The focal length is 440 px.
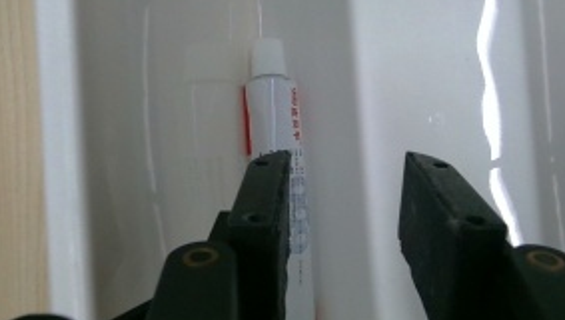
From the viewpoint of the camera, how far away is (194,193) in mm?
203

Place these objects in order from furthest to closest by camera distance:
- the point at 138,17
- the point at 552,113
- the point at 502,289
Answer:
1. the point at 138,17
2. the point at 552,113
3. the point at 502,289

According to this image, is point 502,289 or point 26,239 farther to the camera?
point 26,239

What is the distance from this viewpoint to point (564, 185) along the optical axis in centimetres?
18.4

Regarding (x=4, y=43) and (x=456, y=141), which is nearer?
(x=456, y=141)

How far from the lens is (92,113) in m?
0.209

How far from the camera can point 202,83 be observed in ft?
0.663

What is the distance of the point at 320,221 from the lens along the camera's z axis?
19.6cm

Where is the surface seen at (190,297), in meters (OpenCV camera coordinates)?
(-0.013, 0.019, 0.062)

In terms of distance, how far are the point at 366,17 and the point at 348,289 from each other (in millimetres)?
123

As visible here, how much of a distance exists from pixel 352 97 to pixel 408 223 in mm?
102

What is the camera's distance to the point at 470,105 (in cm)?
18.8

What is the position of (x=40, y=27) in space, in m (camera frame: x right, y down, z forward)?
(-0.116, -0.064, 0.213)

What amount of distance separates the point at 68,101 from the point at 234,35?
0.086m

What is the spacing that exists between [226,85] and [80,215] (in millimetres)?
92

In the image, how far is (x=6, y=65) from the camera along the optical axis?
21.5 centimetres

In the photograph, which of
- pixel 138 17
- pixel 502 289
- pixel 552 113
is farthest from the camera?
pixel 138 17

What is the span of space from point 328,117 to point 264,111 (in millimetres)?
30

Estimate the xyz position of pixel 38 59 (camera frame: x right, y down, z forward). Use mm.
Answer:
(-117, -49, 213)

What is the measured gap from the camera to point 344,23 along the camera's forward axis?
0.196 m

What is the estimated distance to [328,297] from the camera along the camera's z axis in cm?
19.5

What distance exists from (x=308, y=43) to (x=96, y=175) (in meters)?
0.117
